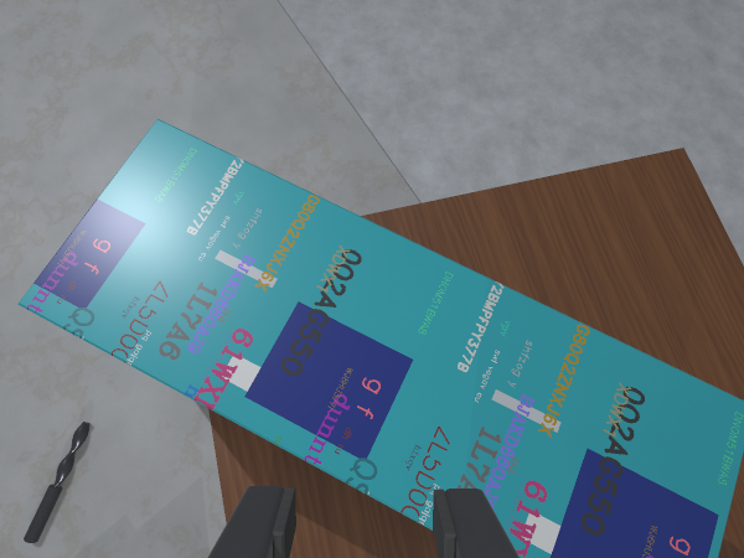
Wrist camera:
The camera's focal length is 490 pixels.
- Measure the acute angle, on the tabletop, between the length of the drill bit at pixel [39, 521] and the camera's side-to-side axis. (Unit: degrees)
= 73
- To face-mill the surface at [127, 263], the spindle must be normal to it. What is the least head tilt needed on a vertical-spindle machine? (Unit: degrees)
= 0
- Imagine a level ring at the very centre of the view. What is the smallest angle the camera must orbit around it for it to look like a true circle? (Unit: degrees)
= 18
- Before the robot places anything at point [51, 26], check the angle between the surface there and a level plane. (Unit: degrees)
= 0
